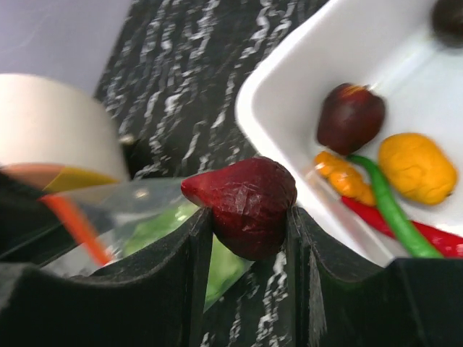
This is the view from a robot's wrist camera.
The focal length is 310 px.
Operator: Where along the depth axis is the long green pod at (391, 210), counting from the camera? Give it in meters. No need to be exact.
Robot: Estimated at 0.33 meters.
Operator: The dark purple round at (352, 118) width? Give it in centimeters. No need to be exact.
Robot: Close to 7 centimeters.
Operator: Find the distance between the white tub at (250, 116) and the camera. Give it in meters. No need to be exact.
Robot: Maybe 0.31 meters.
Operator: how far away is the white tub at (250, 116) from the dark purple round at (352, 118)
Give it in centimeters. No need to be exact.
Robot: About 11 centimeters.
